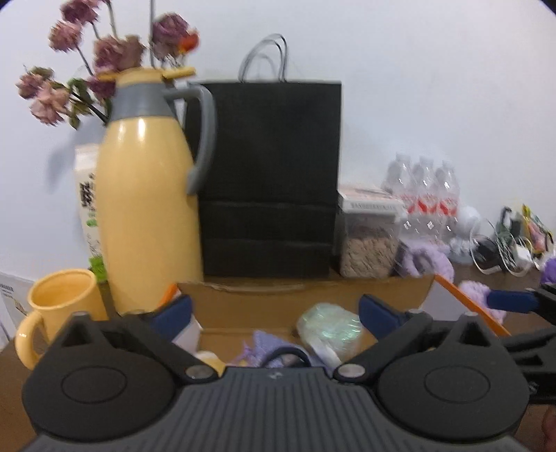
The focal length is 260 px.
Between the spot at pixel 397,64 and the spot at pixel 148,82, the nearer to the camera turns out to be the spot at pixel 148,82.
From the spot at pixel 148,82 to the spot at pixel 265,10 it is 351 mm.
The spot at pixel 265,10 sits 392 mm from the camera.
As for the spot at pixel 481,122 and the spot at pixel 180,34, the farther away is the spot at pixel 481,122.
Between the spot at pixel 481,122 and the spot at pixel 136,335, the distance is 763 mm.
From the viewpoint of this photo, the spot at pixel 136,335 is 73 mm away.
